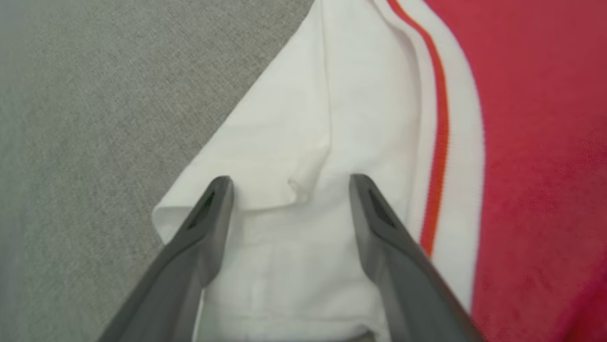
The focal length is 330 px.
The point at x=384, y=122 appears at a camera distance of 11 centimeters.
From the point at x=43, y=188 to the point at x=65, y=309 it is 7 centimeters.
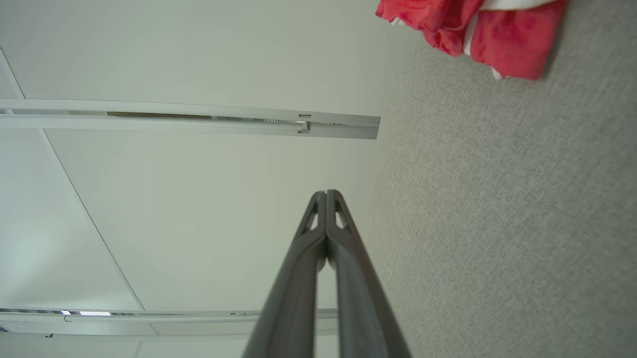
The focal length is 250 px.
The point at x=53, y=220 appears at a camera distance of 84 centimeters.
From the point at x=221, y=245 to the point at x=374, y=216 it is 78 centimeters.
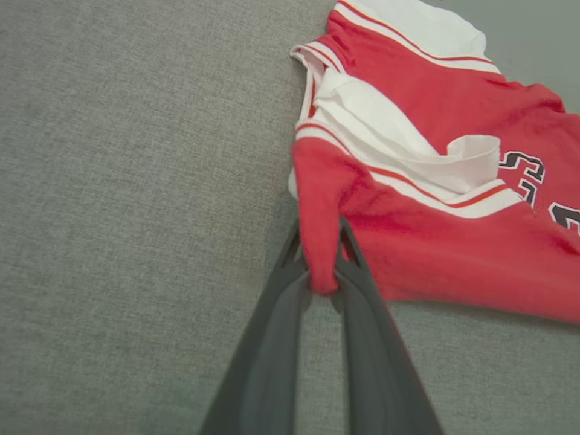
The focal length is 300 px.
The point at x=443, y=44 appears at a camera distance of 24 centimeters.
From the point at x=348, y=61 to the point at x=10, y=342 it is 23 centimeters.
